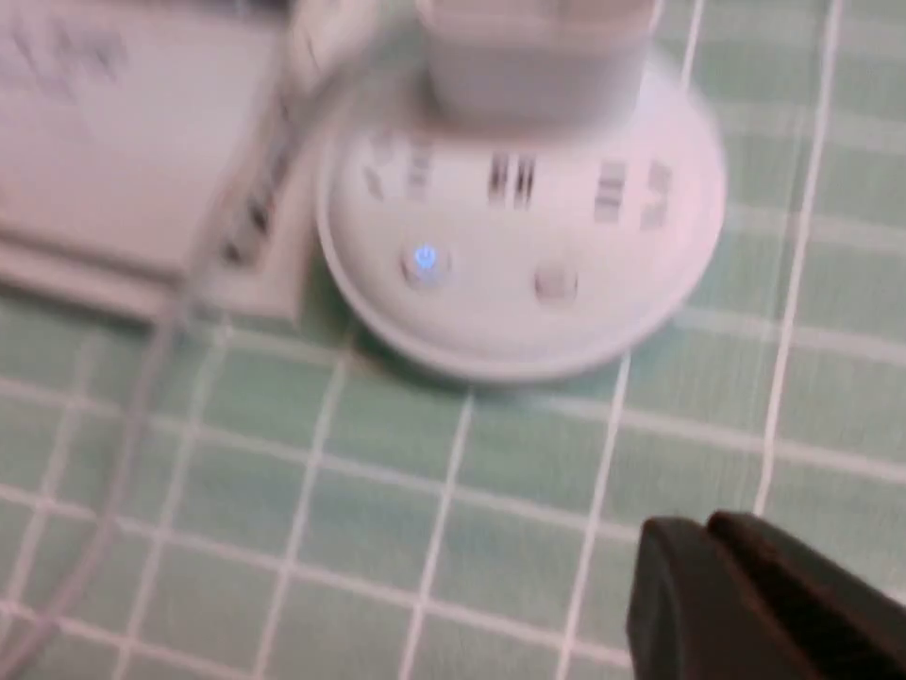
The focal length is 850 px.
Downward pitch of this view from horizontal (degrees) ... 74 degrees
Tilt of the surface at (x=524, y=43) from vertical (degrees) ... 1 degree
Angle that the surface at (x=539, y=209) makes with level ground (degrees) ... 1 degree
